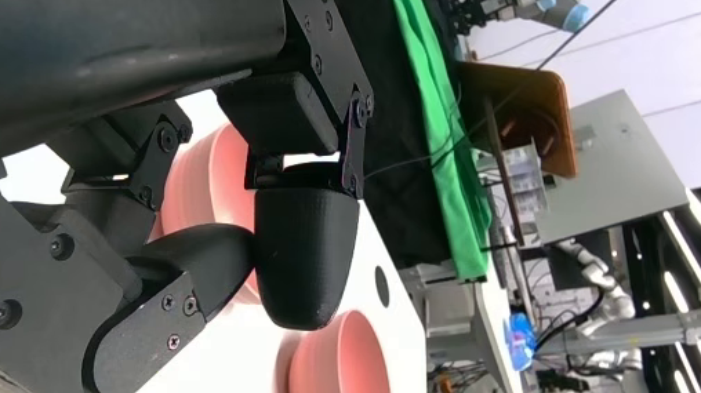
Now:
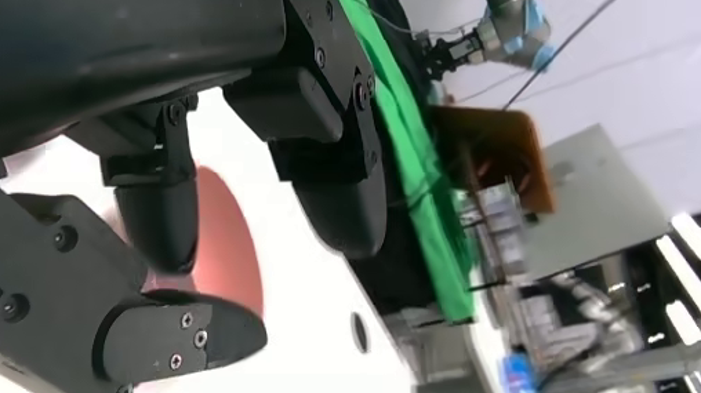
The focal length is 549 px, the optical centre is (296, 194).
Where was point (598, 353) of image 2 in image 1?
[597, 317]
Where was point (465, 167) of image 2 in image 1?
[490, 126]
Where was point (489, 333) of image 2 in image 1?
[497, 292]
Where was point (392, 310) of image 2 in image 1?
[406, 266]
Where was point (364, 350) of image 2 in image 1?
[386, 304]
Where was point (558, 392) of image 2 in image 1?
[554, 352]
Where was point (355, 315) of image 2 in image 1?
[378, 269]
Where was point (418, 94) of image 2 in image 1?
[445, 49]
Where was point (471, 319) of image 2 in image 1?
[484, 278]
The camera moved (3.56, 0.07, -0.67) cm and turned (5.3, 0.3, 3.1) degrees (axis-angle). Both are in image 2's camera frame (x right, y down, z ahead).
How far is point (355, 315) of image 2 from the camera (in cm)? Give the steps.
Match in image 1: (378, 269)
Lens distortion: small
Corrected for the turn = (378, 269) rotated by (-5.3, -0.3, -3.1) degrees = (382, 317)
Parallax in x = 382 - 355 = 27 px
Pixels from centre = 382 - 296 = 86 px
Depth = (focal length * move right - pixels from centre * move ahead) / parallax = (549 * 3.56 - 86 * (-0.67)) / 27 = (1954.44 - (-57.62)) / 27 = 2012.06 / 27 = 74.5 cm
